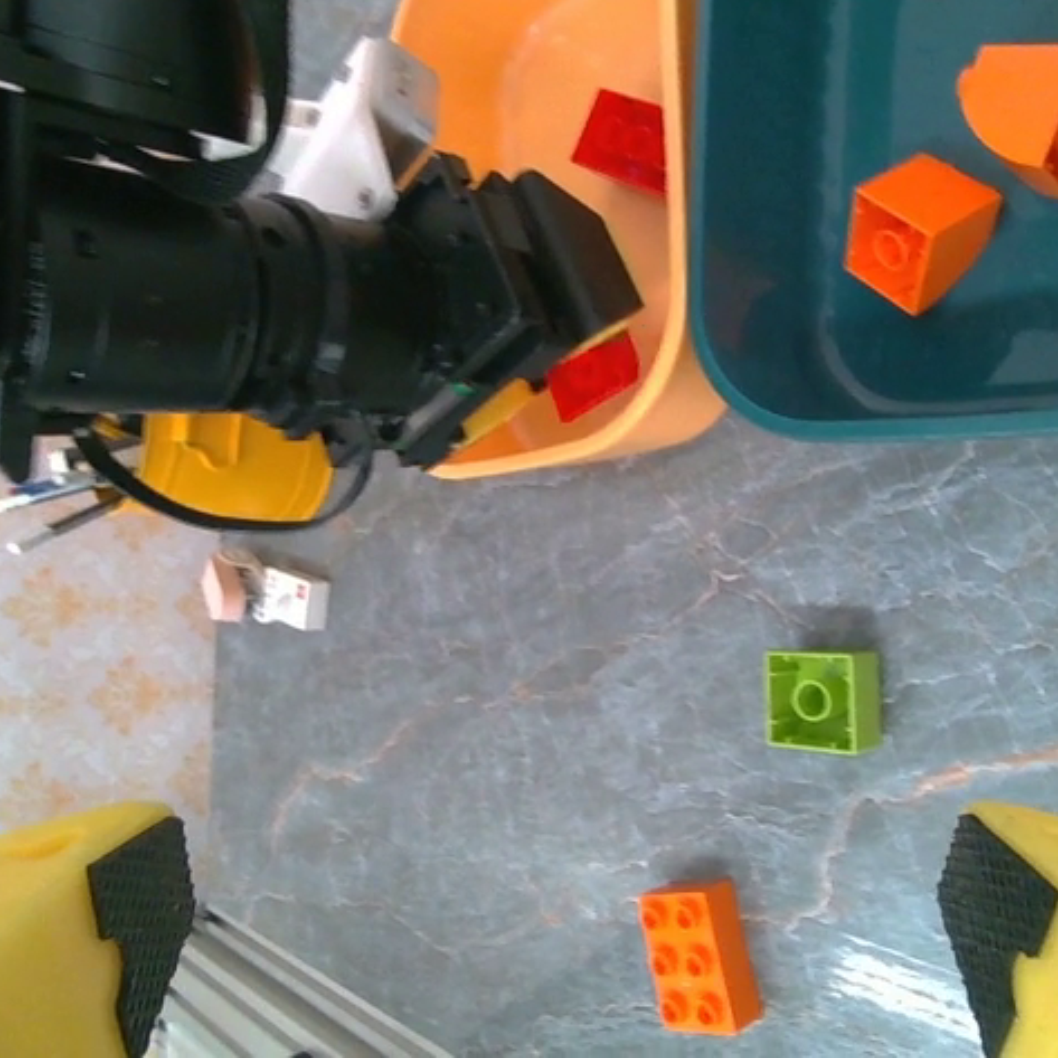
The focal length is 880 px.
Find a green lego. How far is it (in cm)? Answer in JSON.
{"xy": [824, 694], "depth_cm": 29.1}
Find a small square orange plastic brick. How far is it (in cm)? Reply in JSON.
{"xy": [698, 956], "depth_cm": 31.1}
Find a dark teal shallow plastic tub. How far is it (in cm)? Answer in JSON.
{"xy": [824, 79], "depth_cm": 30.6}
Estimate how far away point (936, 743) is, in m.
0.278
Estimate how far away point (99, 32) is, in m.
0.167
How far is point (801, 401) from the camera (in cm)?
27.7
